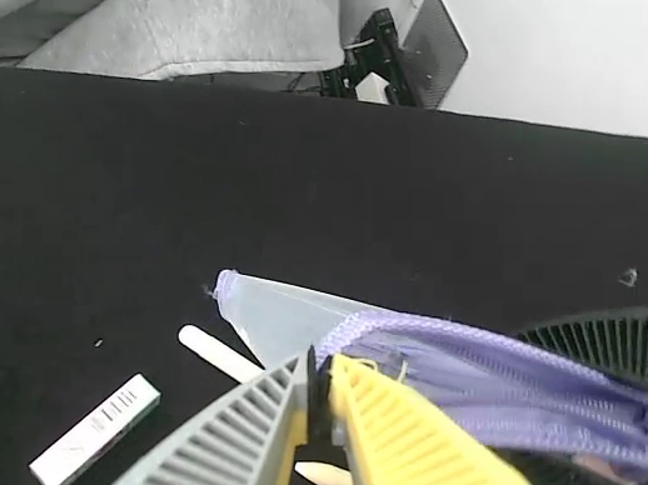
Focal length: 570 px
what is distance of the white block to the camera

About 267mm.

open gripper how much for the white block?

About 19mm.

